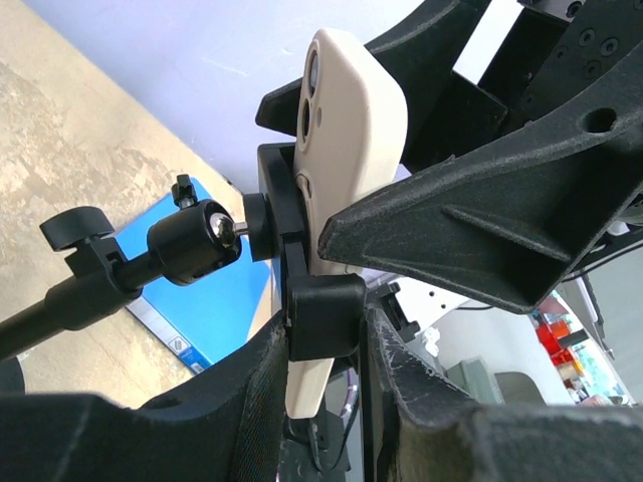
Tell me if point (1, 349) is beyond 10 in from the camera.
Nope.
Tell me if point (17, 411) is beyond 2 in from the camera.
Nope.
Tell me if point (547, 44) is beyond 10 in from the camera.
Nope.
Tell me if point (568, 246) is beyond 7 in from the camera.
Nope.
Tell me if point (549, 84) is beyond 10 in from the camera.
Nope.
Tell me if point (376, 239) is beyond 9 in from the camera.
Nope.
